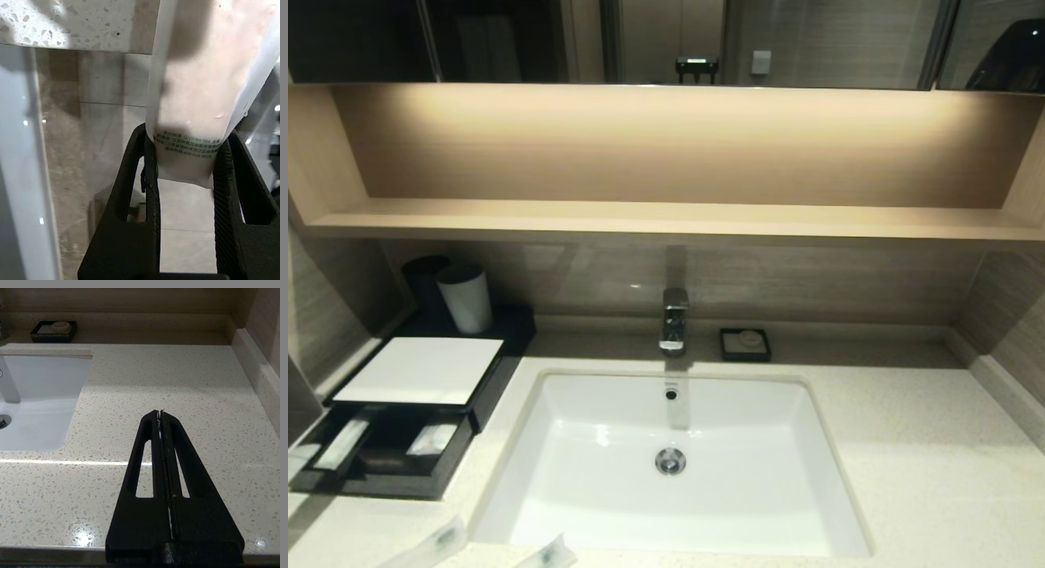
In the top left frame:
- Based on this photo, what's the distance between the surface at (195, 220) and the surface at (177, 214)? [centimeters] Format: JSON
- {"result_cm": 7}
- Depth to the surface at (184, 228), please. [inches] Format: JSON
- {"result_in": 40}
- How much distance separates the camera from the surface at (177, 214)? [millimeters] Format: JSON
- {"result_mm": 985}
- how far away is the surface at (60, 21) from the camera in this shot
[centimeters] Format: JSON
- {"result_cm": 16}
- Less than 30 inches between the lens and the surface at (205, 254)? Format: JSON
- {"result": false}
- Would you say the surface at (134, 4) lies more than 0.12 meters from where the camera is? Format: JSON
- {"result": true}
